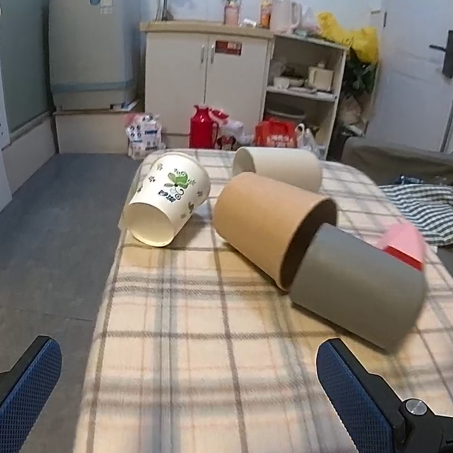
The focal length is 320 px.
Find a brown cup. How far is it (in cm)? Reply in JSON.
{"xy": [269, 220], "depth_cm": 24.2}
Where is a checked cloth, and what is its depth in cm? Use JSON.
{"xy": [215, 452], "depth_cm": 16.1}
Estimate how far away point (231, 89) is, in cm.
164.8
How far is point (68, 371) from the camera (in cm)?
72.4
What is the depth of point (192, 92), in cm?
167.6
